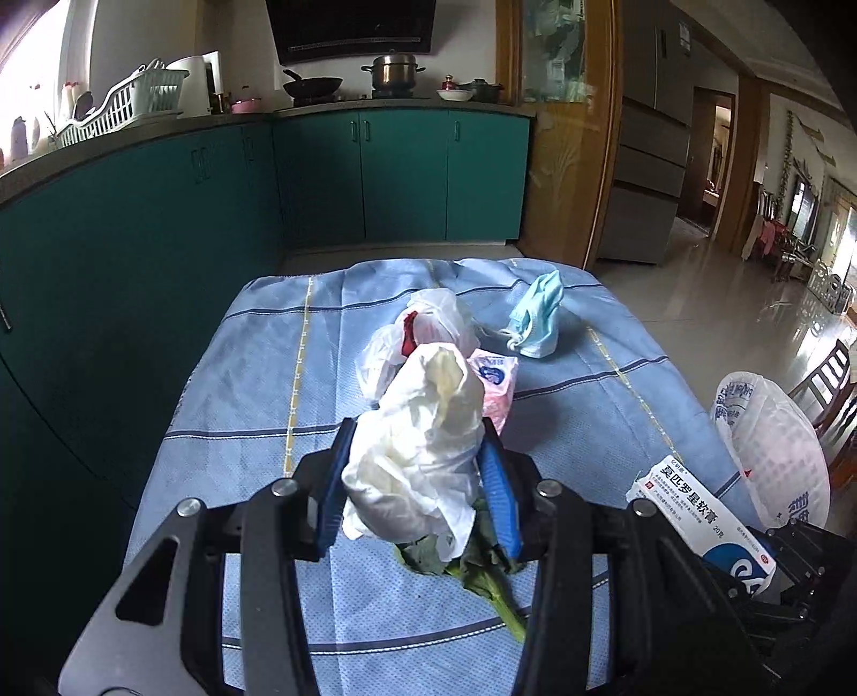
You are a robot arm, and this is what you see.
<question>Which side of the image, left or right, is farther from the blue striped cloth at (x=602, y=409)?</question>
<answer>Left.</answer>
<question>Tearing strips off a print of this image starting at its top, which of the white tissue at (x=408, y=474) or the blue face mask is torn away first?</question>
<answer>The blue face mask.</answer>
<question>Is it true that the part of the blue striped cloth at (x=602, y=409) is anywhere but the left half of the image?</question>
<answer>Yes.</answer>
